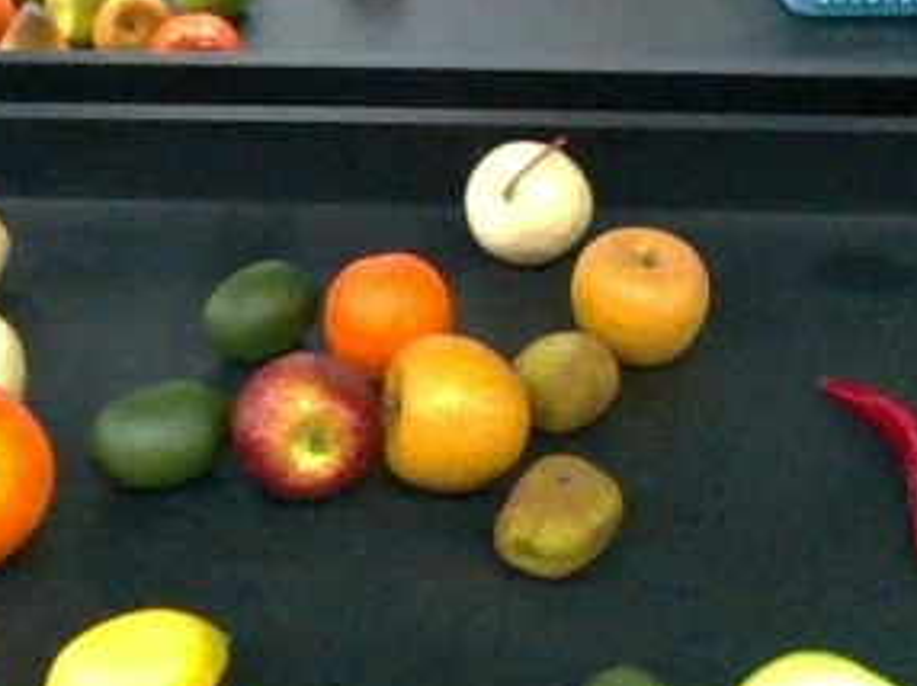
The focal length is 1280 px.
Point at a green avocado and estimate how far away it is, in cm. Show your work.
Location: (155, 434)
Opposite edges: (91, 437), (226, 437)
Span in the image = 226 − 91 = 135 px
Actual span ≈ 7.3 cm
Depth = focal length × actual span ÷ span in the image = 1280 × 7.3 ÷ 135 = 69.2 cm
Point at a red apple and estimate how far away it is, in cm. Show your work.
Location: (306, 427)
Opposite edges: (232, 426), (379, 426)
Span in the image = 379 − 232 = 147 px
Actual span ≈ 7.9 cm
Depth = focal length × actual span ÷ span in the image = 1280 × 7.9 ÷ 147 = 68.8 cm
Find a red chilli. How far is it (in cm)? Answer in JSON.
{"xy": [912, 466], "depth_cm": 69.6}
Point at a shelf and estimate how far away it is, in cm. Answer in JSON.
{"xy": [816, 290], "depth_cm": 87.7}
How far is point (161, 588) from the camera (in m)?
0.648
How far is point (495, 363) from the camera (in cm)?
70.5
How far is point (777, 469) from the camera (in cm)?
72.1
